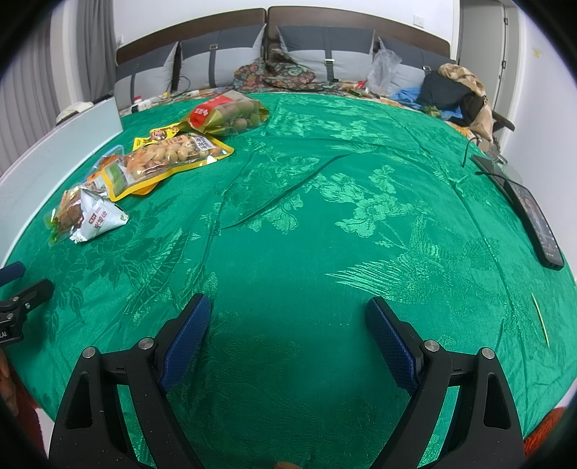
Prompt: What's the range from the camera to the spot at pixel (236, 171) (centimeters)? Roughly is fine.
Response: I'd say 21 cm.

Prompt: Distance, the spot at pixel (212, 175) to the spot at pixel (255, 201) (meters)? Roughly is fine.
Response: I'd say 0.07 m.

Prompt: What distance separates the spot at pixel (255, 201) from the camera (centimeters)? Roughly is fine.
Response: Maybe 18 cm.

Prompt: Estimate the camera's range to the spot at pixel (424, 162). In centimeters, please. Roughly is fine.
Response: 24 cm from the camera.

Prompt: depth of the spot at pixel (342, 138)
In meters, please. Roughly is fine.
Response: Roughly 0.28 m.

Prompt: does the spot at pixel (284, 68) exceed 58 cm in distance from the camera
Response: Yes.

